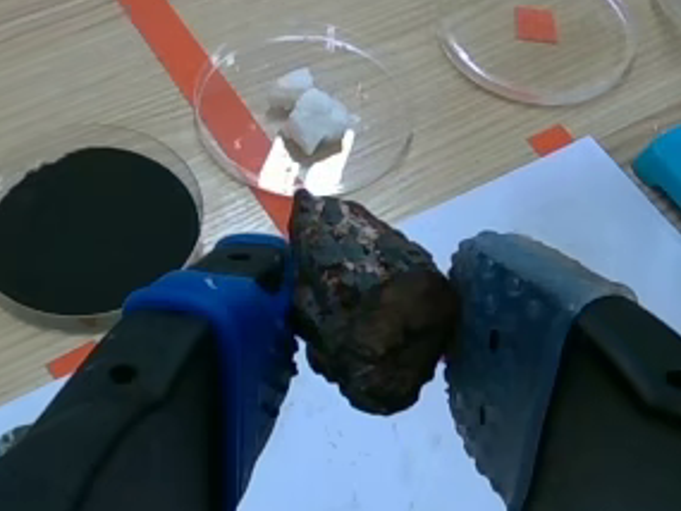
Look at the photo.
Where along the depth axis is point (438, 25), counting from the camera, in inches? 16.9
Estimate how far from the lens point (476, 402) is. Measure in inches. 5.6
Straight-line distance, point (562, 89) to point (75, 170), in inches? 8.2
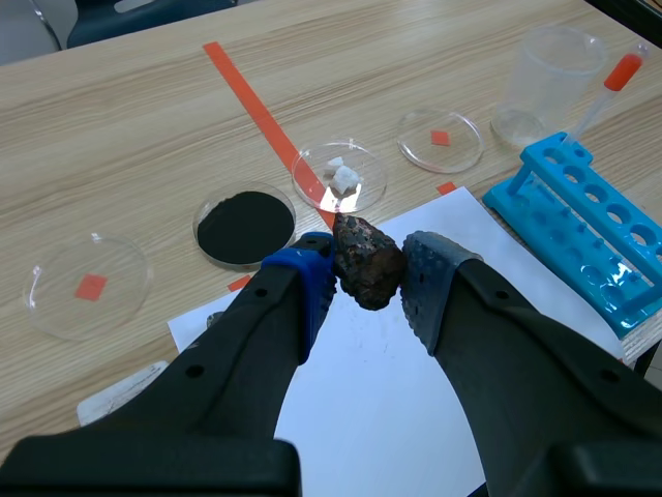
Where along the depth axis is point (143, 20), counting from the camera, in inches? 39.5
Estimate how far from the lens point (294, 401) is. Measure in inches. 11.1
Straight-line distance, point (480, 474) to point (591, 229), in inches? 8.8
